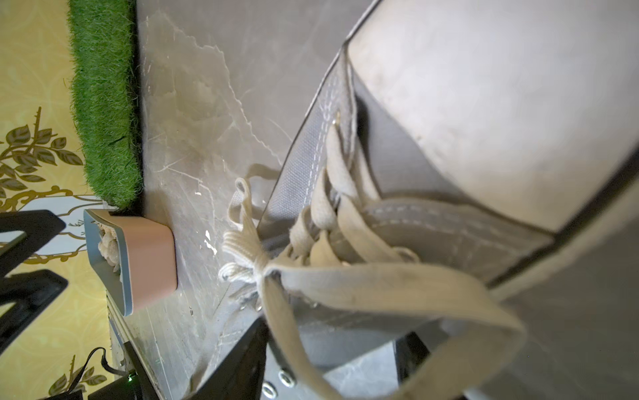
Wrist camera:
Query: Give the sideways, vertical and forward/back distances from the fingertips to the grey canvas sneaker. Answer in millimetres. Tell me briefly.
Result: 45 millimeters right, 91 millimeters up and 15 millimeters forward.
